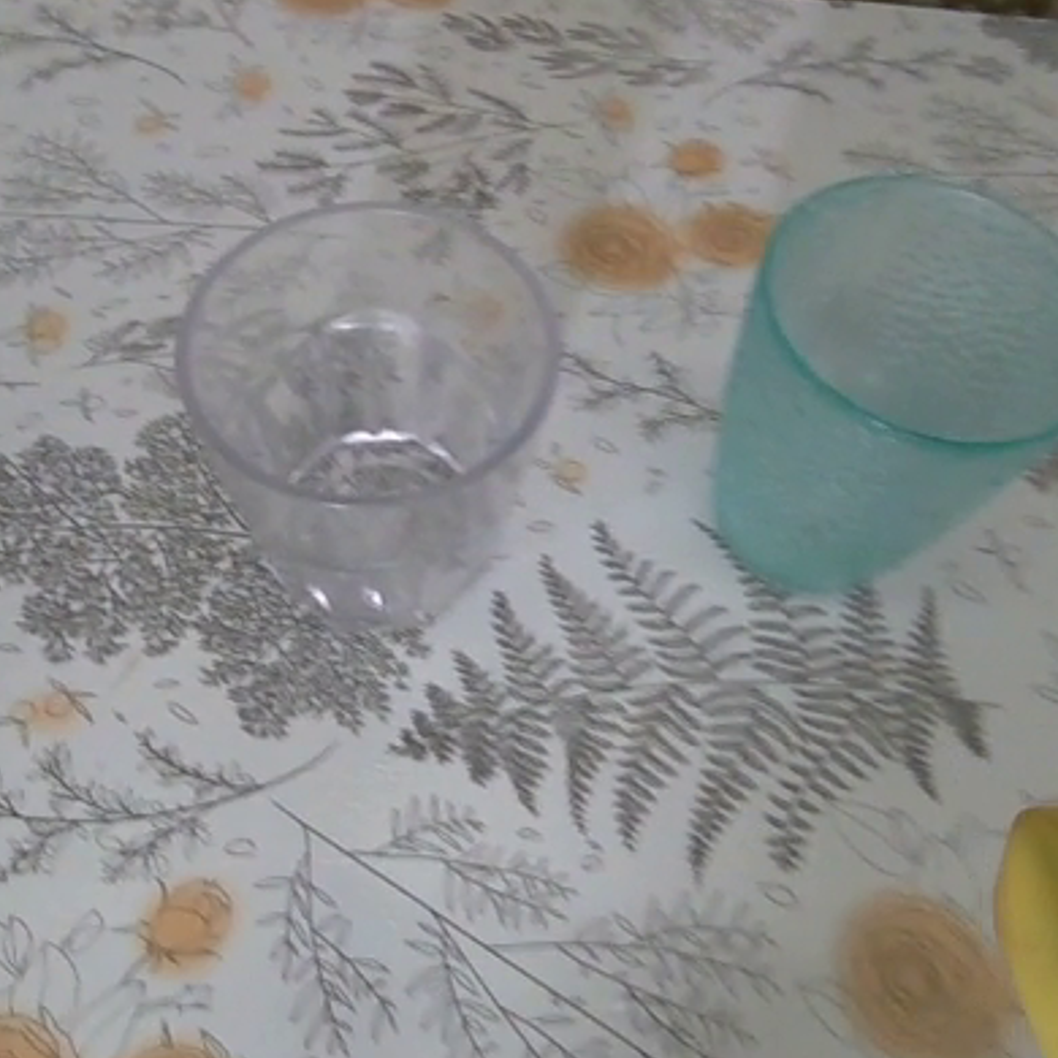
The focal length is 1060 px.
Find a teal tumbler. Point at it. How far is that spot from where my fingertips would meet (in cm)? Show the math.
Where the fingertips would meet: at (469, 874), depth ≈ 9.4 cm
Teal tumbler: at (931, 337), depth ≈ 27.2 cm
Forward = object depth - fingertip depth = 27.2 - 9.4 = 17.8 cm
Right of the fingertips ≈ 12.3 cm
Down from the fingertips ≈ -7.3 cm
Straight-line distance = sqrt(forward^2 + right^2 + down^2) = sqrt(17.8^2 + 12.3^2 + (-7.3)^2) = 22.8 cm
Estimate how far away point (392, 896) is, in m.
0.258
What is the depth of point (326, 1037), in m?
0.242
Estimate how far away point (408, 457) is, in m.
0.319
